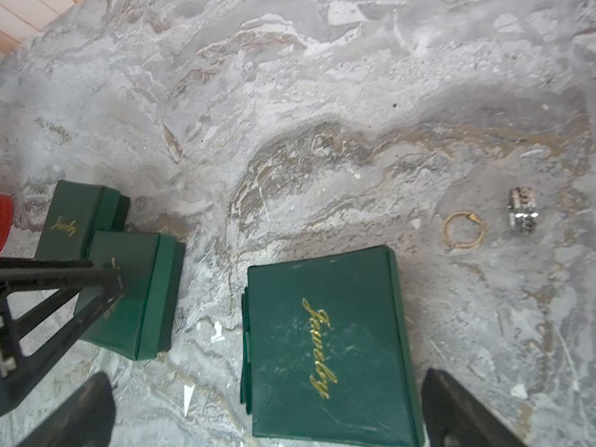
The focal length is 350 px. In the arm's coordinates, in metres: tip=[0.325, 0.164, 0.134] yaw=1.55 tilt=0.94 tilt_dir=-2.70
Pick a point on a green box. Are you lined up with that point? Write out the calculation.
Green box: at (328, 382)
Going straight down, the gripper lands at: (372, 365)
Error right in the picture ≈ -0.022 m
Error up in the picture ≈ -0.008 m
Picture right, in the arm's axes = (cos(yaw), sin(yaw)) = (cos(1.55), sin(1.55)) = (0.021, 1.000)
Picture up, in the arm's axes = (-sin(yaw), cos(yaw)) = (-1.000, 0.021)
Move = error right × picture right + error up × picture up = -0.022 × (0.021, 1.000) + (-0.008) × (-1.000, 0.021) = (0.008, -0.022) m
Target = tip + move = (0.325, 0.164) + (0.008, -0.022) = (0.333, 0.142) m
Length of the move = √(0.008² + (-0.022)²) = 0.023 m
Lined up (within 0.02 m)? 0.023 ≥ 0.02, so no
